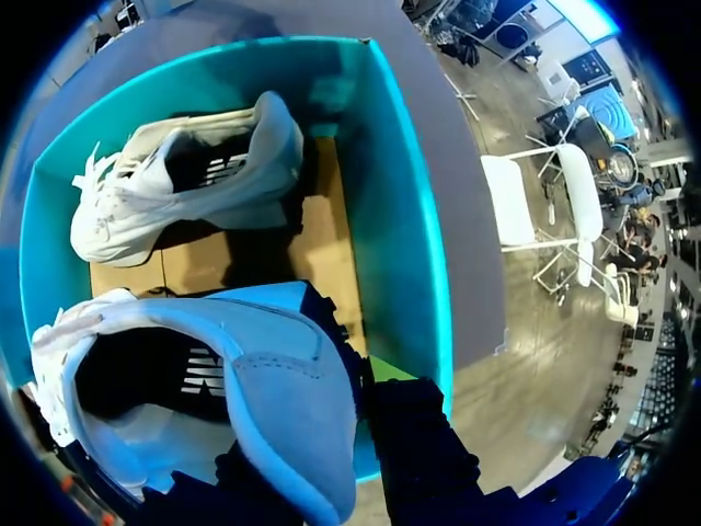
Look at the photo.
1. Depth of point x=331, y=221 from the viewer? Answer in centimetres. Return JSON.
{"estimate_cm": 23.6}
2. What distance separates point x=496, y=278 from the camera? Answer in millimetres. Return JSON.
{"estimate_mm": 302}
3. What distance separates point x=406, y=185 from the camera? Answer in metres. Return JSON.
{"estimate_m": 0.119}
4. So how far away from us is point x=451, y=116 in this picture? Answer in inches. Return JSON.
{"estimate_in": 11.5}
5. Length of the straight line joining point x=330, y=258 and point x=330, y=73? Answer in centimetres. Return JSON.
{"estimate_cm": 17.5}
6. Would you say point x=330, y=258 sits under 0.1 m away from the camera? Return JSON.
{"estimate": false}
